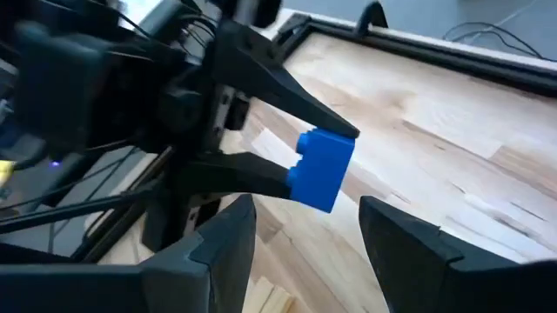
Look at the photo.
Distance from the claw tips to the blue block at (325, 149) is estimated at 27 millimetres.
